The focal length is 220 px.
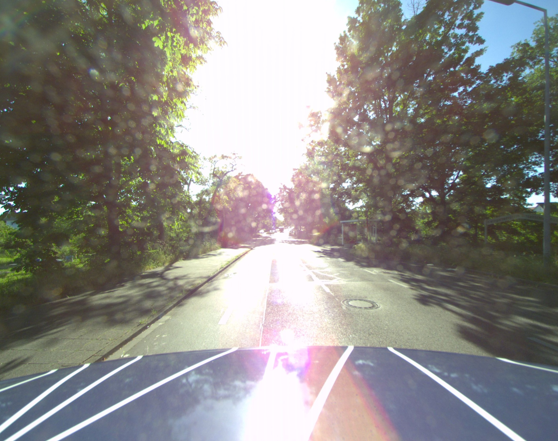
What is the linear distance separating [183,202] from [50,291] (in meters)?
7.41

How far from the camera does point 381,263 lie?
1123cm

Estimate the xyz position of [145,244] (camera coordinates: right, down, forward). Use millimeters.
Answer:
(-6411, 1178, 10613)

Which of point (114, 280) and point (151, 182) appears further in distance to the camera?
point (151, 182)

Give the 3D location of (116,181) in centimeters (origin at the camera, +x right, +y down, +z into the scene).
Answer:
(-652, -155, 899)

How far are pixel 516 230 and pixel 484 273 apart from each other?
20.9m

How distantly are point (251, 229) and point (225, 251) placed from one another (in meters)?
33.8

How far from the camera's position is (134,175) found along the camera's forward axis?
21.4ft

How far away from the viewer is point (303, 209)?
4467 cm

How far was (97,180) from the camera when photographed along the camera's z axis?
23.7ft

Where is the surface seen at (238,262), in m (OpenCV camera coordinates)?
(-2.32, 2.39, 12.65)

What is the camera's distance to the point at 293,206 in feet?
157

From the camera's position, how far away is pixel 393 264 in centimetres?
1068

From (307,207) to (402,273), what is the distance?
3699 cm

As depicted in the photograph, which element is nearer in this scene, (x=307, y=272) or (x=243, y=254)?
(x=307, y=272)

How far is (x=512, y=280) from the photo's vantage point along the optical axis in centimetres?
672

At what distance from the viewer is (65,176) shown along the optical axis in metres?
6.06

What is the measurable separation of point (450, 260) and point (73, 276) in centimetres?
1390

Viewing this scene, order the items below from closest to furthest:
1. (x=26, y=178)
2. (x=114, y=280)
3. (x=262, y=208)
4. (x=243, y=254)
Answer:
(x=114, y=280) < (x=26, y=178) < (x=243, y=254) < (x=262, y=208)

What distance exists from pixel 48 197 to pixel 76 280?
10.0ft

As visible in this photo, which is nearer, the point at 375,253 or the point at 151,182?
the point at 151,182

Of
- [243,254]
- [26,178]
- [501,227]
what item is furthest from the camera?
[501,227]

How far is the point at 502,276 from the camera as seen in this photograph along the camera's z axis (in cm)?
709
